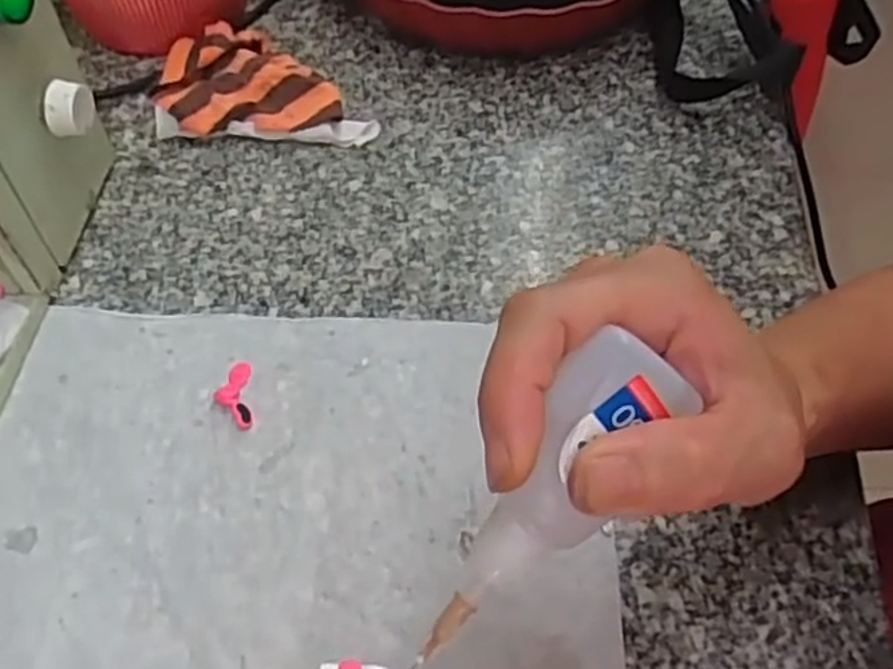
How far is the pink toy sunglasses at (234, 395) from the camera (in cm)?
39.3
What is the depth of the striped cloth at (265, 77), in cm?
50.0
